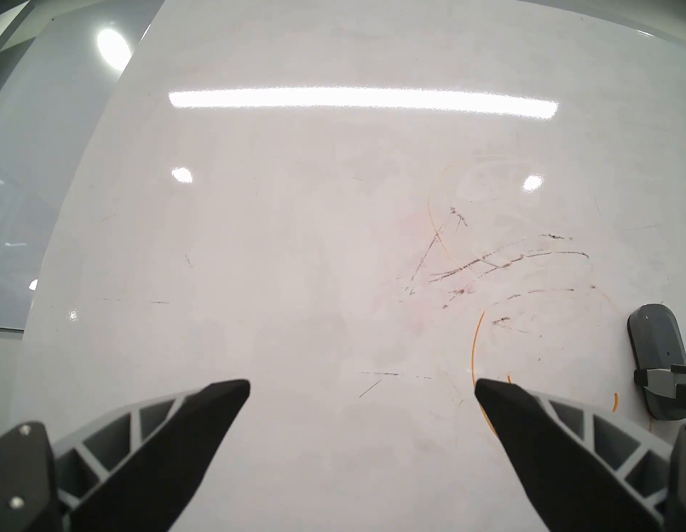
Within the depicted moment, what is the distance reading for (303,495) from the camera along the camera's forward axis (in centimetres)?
29.2

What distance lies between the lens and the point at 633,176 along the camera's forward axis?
0.425 meters

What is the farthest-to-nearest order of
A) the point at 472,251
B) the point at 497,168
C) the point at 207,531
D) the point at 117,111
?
the point at 117,111 > the point at 497,168 > the point at 472,251 > the point at 207,531

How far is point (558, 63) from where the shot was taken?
20.16 inches

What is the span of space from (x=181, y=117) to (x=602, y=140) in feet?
1.933

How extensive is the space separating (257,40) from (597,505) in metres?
0.647

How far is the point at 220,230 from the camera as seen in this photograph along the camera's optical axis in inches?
15.78

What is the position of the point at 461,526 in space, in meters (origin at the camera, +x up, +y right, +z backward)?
(-0.234, 0.106, -0.276)

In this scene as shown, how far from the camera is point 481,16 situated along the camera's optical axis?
55.7cm

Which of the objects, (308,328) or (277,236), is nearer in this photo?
(308,328)

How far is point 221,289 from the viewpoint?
14.67 inches

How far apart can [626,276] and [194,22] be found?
0.750 meters

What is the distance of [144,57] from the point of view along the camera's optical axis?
1.736 feet

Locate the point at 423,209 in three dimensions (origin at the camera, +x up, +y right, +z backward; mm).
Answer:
(67, 94, -407)

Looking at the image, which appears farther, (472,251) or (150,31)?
(150,31)

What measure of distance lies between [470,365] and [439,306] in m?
0.068

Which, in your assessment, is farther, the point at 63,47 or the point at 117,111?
the point at 63,47

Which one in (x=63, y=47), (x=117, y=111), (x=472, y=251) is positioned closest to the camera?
(x=472, y=251)

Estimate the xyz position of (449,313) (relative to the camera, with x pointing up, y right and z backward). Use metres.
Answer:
(-0.048, 0.112, -0.357)

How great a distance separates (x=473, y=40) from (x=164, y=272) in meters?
0.566

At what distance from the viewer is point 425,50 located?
1.694ft

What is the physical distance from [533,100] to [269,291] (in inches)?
17.92

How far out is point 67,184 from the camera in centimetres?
45.2
